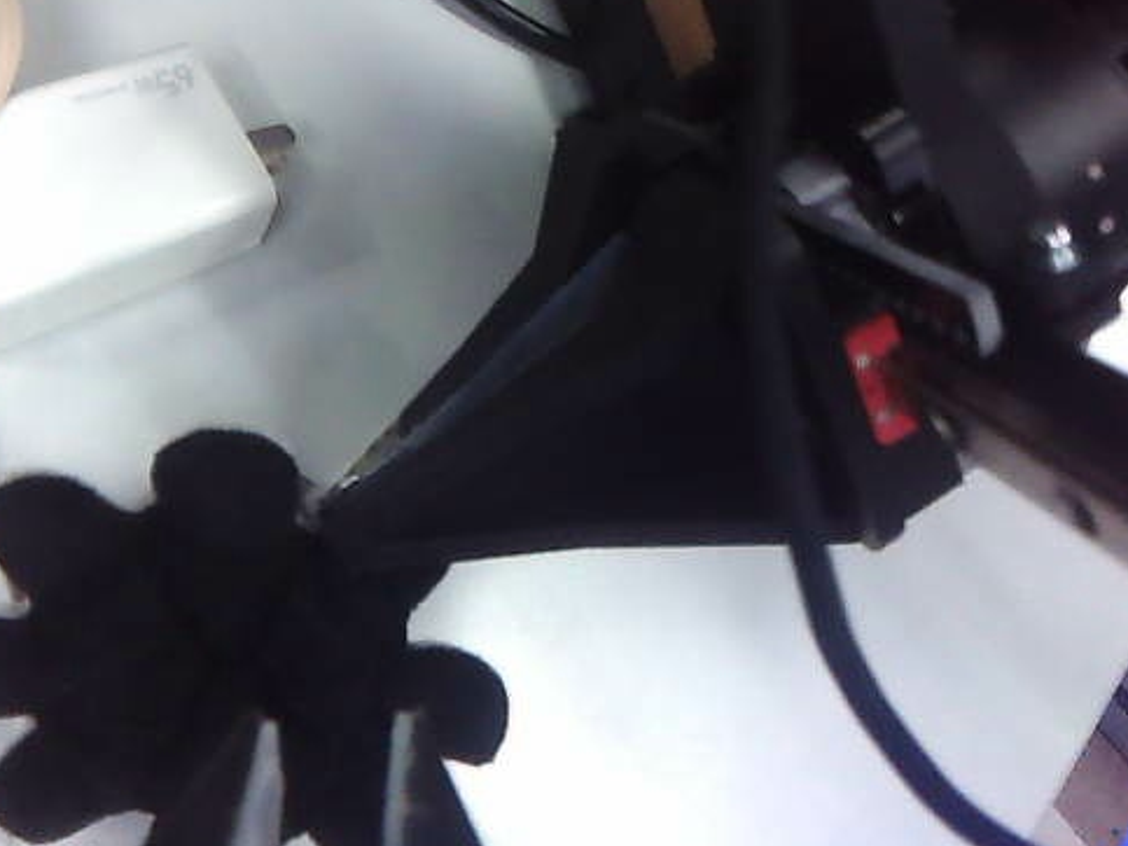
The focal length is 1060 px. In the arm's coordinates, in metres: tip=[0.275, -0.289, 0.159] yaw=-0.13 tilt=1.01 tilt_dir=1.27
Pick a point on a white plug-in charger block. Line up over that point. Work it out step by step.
White plug-in charger block: at (115, 181)
Where the gripper would land: (203, 798)
Offset right in the picture: about -0.035 m
Offset up in the picture: about 0.112 m
Picture right, in the arm's axes = (cos(yaw), sin(yaw)) = (cos(-0.13), sin(-0.13)) = (0.992, -0.130)
Picture up, in the arm's axes = (-sin(yaw), cos(yaw)) = (0.130, 0.992)
Move = offset right * picture right + offset up * picture up = -0.035 * (0.992, -0.130) + 0.112 * (0.130, 0.992) = (-0.020, 0.116) m
New position = tip + move = (0.275, -0.289) + (-0.020, 0.116) = (0.255, -0.173) m
Length of the move = sqrt((-0.020)^2 + 0.116^2) = 0.118 m
Lined up before moving (within 0.02 m)? 0.118 >= 0.02, so no
